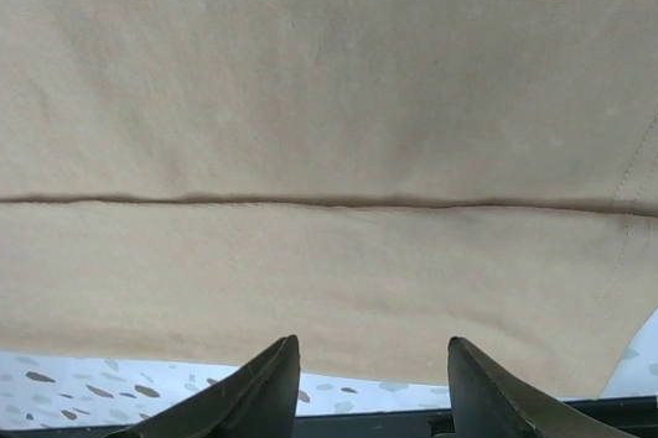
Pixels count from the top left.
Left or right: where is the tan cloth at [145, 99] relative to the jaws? Left.
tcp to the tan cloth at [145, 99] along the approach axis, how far Around 2.4 inches.
